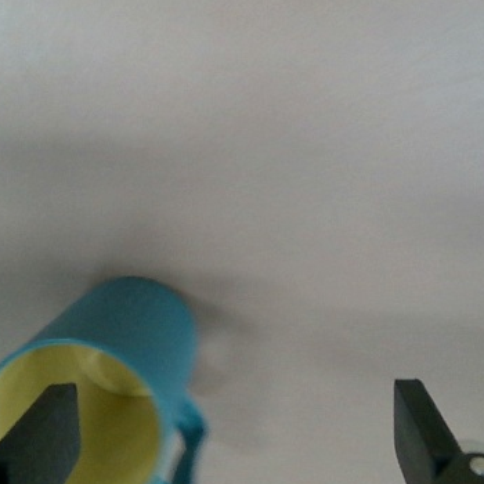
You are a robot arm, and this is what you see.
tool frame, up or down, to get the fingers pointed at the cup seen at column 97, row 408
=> down
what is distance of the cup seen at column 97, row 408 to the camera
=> 28.2 cm
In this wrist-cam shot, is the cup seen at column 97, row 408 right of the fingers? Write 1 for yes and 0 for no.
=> 0
